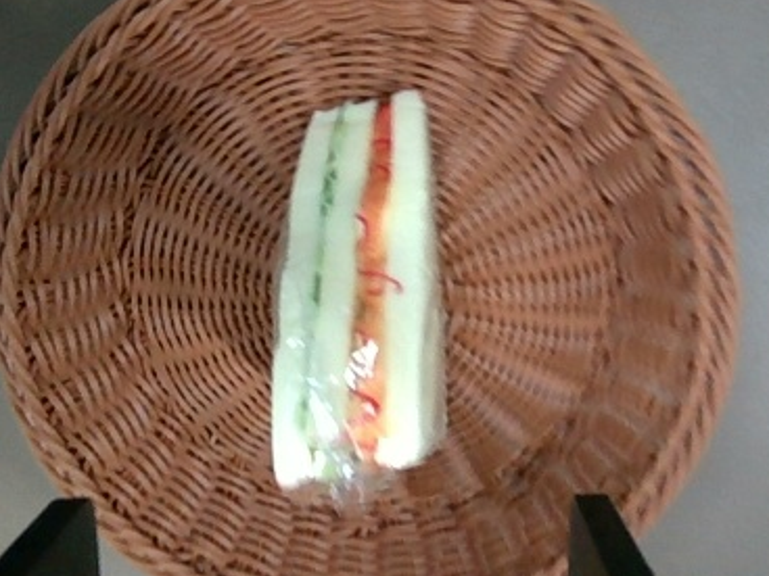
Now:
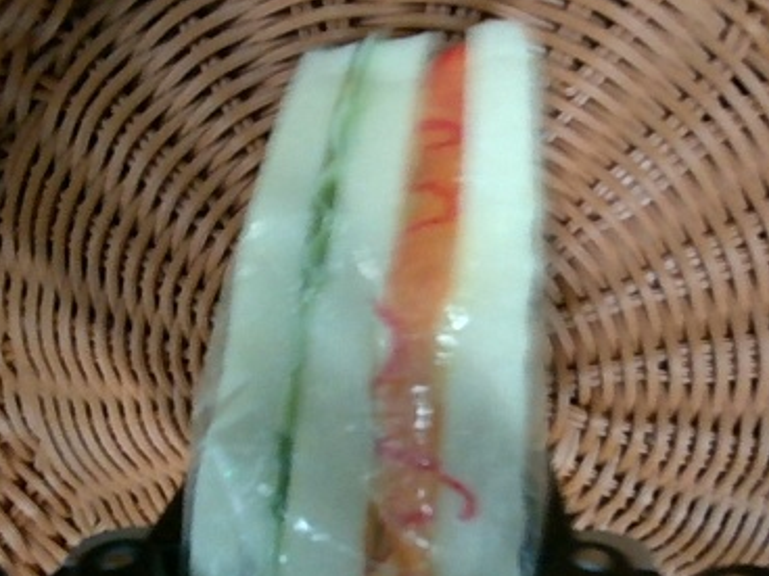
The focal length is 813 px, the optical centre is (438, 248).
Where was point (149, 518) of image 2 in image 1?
[241, 425]
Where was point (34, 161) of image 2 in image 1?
[145, 226]
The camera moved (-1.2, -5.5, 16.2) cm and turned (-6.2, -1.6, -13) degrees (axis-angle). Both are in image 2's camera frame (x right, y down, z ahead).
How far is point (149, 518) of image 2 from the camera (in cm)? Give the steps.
Match in image 1: (241, 425)
Lens distortion: small
Corrected for the turn = (241, 425) rotated by (6.2, 1.6, 13) degrees = (243, 290)
Shift in y = 290 - 518 = -228 px
Pixels from centre = 290 - 248 = 42 px
Depth = (focal length * move down - pixels from centre * move ahead) / shift = (813 * (-5.5) - 42 * 16.2) / (-228) = (-4471.5 - 680.4) / (-228) = -5151.9 / (-228) = 22.6 cm
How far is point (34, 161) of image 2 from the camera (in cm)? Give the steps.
Match in image 1: (145, 226)
Lens distortion: small
Corrected for the turn = (145, 226) rotated by (6.2, 1.6, 13) degrees = (189, 75)
Shift in x = 189 - 34 = 155 px
Pixels from centre = 189 - 438 = -249 px
Depth = (focal length * move right - pixels from centre * move ahead) / shift = (813 * (-1.2) - (-249) * 16.2) / 155 = (-975.6 - (-4033.8)) / 155 = 3058.2 / 155 = 19.7 cm
